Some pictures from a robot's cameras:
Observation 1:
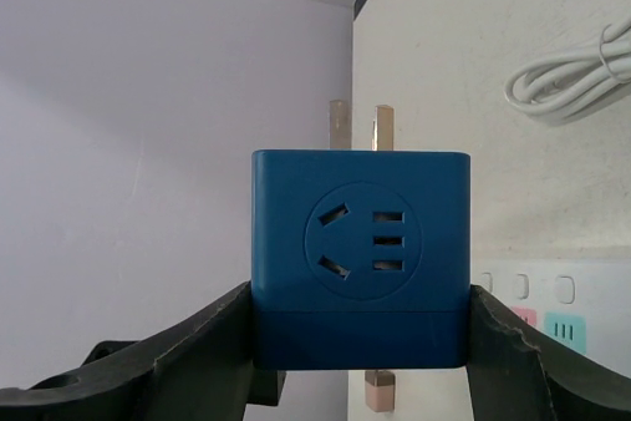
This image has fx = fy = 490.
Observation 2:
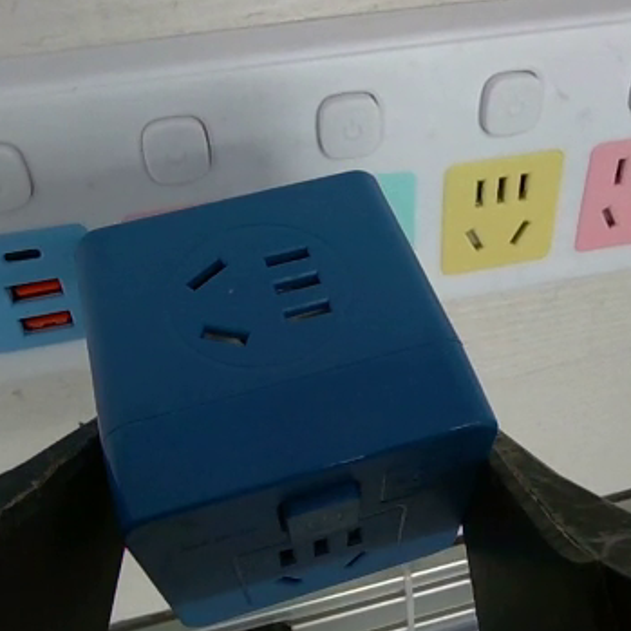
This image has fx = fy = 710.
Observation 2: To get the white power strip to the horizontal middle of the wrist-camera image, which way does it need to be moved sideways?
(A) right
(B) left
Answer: B
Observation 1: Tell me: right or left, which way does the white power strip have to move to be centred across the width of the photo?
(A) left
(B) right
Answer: A
